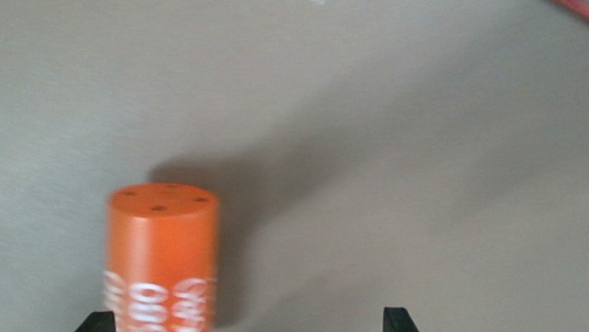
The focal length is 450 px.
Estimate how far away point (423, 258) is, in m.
0.221
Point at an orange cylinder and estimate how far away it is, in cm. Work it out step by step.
Location: (161, 257)
Endpoints: (104, 286), (212, 290)
Size in pixels = sqrt((212 - 104)**2 + (290 - 286)**2) = 108 px
True size ~ 4.5 cm
Distance = focal length * true size / size in pixels = 450 * 4.5 / 108 = 18.8 cm
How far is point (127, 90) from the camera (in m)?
0.207
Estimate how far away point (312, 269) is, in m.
0.223
